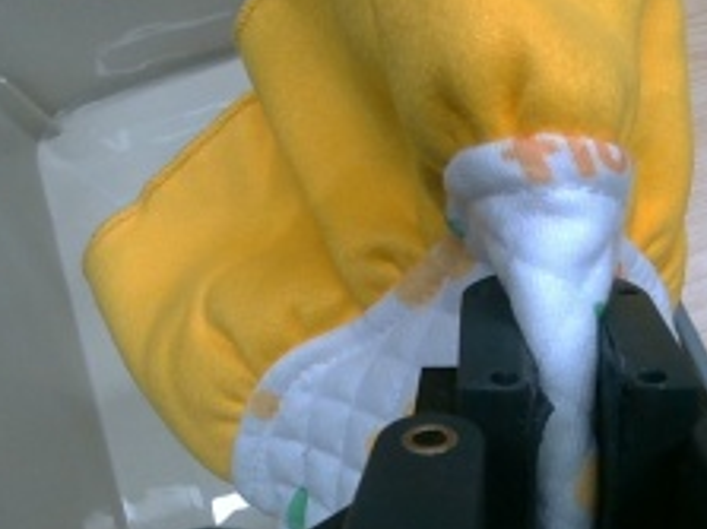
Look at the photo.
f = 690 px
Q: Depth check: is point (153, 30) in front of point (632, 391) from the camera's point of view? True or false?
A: False.
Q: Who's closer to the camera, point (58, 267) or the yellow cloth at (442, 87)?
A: yellow cloth at (442, 87)
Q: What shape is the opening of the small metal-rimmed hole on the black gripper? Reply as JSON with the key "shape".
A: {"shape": "round"}
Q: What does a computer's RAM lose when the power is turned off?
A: The data stored in it.
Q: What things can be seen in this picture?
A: A yellow and quilted white fabric item, a black gripper holding it, and a pale grey bin.
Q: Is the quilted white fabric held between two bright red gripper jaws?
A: No, the jaws are black.
